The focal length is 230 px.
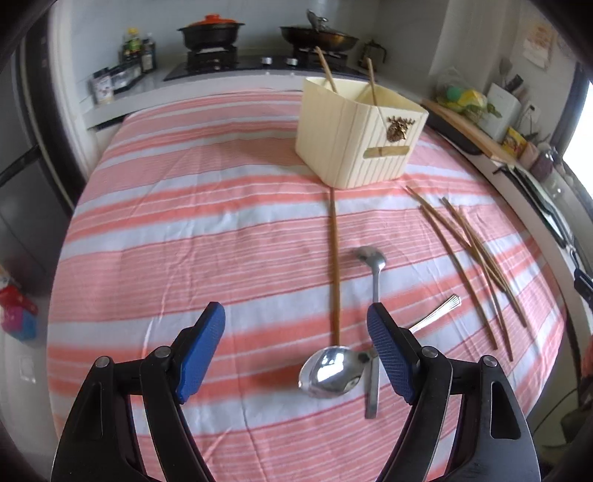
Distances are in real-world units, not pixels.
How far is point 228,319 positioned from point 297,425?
4.15 inches

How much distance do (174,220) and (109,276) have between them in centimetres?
10.1

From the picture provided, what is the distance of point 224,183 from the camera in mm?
278

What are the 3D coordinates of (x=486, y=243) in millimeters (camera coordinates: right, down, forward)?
(316, -4, 280)

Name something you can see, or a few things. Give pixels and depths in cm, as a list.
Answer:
- cream ribbed utensil holder (356,145): 24.4 cm
- large metal spoon (330,371): 14.2 cm
- pink-and-white striped cloth (193,237): 22.5 cm
- single chopstick (334,267): 22.6 cm
- smaller spoon (374,282): 21.9 cm

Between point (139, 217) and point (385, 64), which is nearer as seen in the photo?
point (139, 217)

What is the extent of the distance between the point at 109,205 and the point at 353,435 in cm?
37.9

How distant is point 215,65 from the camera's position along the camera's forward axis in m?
0.580

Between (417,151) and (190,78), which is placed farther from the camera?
(190,78)

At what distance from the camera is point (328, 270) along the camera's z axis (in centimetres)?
22.3

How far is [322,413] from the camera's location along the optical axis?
0.142 m

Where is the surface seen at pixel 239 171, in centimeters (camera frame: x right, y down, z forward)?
(-7.5, -10.0, 29.4)

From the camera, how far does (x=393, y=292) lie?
0.215 metres

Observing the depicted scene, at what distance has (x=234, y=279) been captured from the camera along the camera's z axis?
20.5 cm

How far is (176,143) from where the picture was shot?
13.08 inches

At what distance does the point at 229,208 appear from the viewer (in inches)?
10.01

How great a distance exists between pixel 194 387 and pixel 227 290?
0.133 metres

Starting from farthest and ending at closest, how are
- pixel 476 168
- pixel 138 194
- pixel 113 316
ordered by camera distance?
pixel 476 168, pixel 138 194, pixel 113 316
